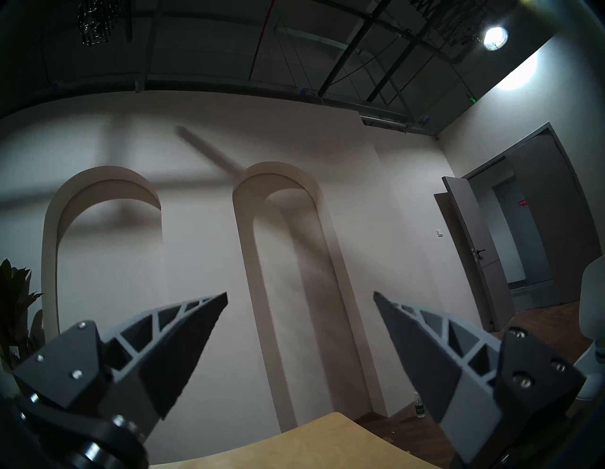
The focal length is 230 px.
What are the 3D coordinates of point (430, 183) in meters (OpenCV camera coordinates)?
(1.876, -0.739, 3.146)

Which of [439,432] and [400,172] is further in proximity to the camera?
[400,172]

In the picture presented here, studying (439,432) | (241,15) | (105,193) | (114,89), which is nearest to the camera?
(439,432)

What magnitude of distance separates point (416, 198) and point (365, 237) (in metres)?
1.33

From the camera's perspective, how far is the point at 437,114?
441.2cm

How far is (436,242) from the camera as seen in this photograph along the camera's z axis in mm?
2721

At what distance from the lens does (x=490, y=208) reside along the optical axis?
453.9 cm

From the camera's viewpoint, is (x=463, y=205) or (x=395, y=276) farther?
(x=463, y=205)

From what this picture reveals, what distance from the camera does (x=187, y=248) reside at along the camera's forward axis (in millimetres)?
1459

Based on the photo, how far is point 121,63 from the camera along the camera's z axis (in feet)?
7.29

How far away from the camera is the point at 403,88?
4140 mm

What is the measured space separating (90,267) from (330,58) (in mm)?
4782

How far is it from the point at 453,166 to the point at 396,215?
2.15m

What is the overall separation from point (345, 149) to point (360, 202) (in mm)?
643

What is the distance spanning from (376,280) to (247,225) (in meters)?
1.17

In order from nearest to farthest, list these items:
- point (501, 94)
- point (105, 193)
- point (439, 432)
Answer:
point (439, 432)
point (105, 193)
point (501, 94)

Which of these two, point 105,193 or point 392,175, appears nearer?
point 105,193

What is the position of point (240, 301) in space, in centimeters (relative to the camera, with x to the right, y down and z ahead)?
(-38.2, 42.9, 146.9)

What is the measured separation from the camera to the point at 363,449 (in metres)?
0.34

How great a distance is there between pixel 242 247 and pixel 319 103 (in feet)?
6.20

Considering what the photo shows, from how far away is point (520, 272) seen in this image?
398.5 centimetres

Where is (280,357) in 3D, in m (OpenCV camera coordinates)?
(-0.138, 0.883, 1.608)

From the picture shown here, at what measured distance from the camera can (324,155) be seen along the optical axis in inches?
88.09
